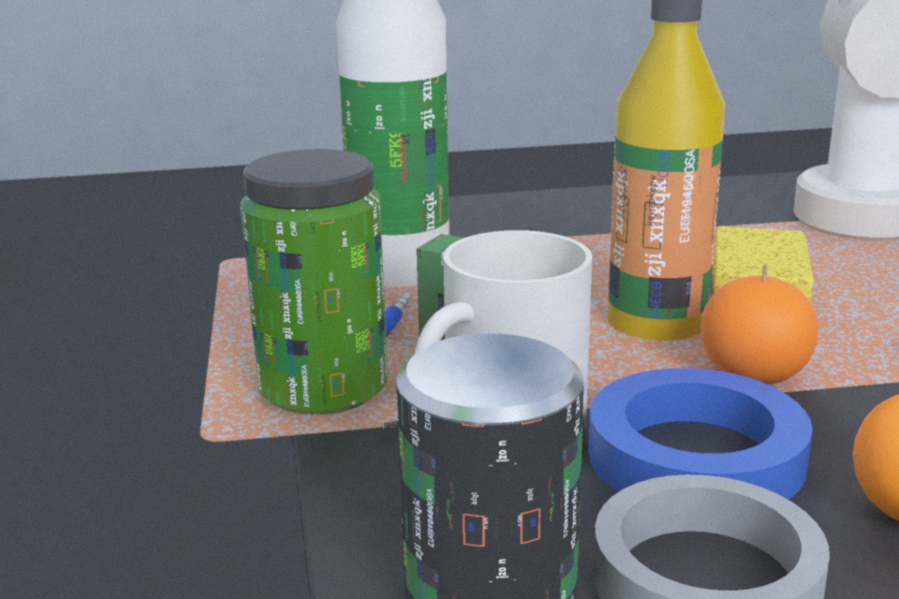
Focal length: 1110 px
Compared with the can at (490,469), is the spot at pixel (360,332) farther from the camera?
Yes.
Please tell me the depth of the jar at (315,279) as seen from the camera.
Roughly 23.4in.
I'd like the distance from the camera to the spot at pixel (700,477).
Roughly 20.5in.
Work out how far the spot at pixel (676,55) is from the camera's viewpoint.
Roughly 26.0in.
